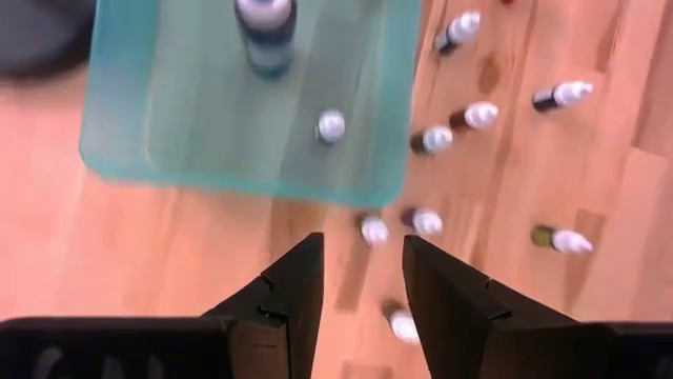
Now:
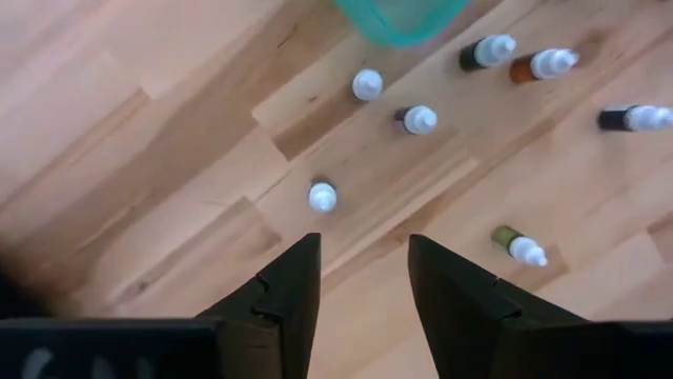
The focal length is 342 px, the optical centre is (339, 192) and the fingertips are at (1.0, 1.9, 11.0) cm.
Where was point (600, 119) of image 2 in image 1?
[537, 107]
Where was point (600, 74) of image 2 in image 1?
[512, 80]
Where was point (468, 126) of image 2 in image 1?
[455, 186]
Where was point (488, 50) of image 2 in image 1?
[434, 142]
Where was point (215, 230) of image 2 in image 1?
out of view
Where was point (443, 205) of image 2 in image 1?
[483, 250]
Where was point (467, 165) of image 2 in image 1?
[477, 210]
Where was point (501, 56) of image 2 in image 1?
[444, 142]
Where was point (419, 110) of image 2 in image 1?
[420, 215]
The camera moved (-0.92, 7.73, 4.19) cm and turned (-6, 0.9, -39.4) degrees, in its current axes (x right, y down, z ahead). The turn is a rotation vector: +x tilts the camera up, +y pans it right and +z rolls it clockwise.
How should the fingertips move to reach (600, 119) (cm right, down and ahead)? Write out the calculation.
Same point in image 1: (537, 107)
Lens distortion: small
With the camera's turn undone = (537, 107) rotated by (6, -0.9, 39.4) degrees = (553, 217)
Shift in y = 217 - 119 = 98 px
Pixels from centre = 217 - 192 = 25 px
Depth = (focal length * move down - pixels from centre * move ahead) / shift = (342 * 7.73 - 25 * 4.19) / 98 = (2643.66 - 104.75) / 98 = 2538.91 / 98 = 25.9 cm
Right of the camera ≈ 20.1 cm
Down from the camera ≈ -5.6 cm
From the fingertips = (right, down, depth) - fingertips = (20.1, -5.6, 25.9) - (1.0, 1.9, 11.0) = (19.1, -7.5, 14.9) cm
Would closing now pinch that exact spot? no
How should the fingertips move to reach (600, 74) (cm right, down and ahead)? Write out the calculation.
Same point in image 1: (512, 80)
Lens distortion: small
With the camera's turn undone = (512, 80) rotated by (6, -0.9, 39.4) degrees = (553, 181)
Shift in y = 181 - 74 = 107 px
Pixels from centre = 181 - 192 = -11 px
Depth = (focal length * move down - pixels from centre * move ahead) / shift = (342 * 7.73 - (-11) * 4.19) / 107 = (2643.66 - (-46.09)) / 107 = 2689.75 / 107 = 25.1 cm
Right of the camera ≈ 19.5 cm
Down from the camera ≈ -8.8 cm
From the fingertips = (right, down, depth) - fingertips = (19.5, -8.8, 25.1) - (1.0, 1.9, 11.0) = (18.5, -10.7, 14.1) cm
Would closing now pinch that exact spot? no
